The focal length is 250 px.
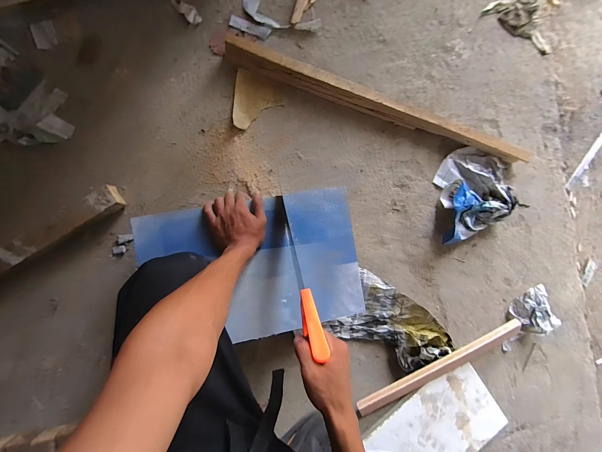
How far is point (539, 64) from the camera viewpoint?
698 mm

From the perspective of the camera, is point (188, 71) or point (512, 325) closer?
point (188, 71)

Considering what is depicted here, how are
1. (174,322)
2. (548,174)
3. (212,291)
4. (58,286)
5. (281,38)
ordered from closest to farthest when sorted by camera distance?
(174,322)
(212,291)
(58,286)
(281,38)
(548,174)

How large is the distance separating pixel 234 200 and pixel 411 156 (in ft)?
1.52

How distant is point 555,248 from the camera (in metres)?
0.73

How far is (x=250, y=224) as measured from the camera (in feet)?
1.53

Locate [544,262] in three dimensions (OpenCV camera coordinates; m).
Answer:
(0.700, 0.105, 0.727)

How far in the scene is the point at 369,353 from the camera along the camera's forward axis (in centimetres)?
64.7

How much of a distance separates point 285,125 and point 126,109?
1.132ft

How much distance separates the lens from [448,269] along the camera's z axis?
682 mm

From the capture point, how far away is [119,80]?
0.54 meters

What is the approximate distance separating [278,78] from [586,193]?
1.00 m

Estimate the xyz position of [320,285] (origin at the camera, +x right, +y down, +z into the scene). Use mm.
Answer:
(41, 124, 529)

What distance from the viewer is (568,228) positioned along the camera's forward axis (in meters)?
0.75

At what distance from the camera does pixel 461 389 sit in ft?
2.20

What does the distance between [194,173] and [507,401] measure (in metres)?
1.05

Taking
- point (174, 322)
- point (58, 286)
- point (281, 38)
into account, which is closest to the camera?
point (174, 322)

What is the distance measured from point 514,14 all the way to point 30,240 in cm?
123.3

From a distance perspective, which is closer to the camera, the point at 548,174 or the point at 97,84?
the point at 97,84

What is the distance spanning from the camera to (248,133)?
1.923 ft

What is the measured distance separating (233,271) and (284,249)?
15.4 centimetres

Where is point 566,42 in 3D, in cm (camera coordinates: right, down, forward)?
(77.9, -53.8, 74.3)

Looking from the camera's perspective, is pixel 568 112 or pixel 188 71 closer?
pixel 188 71
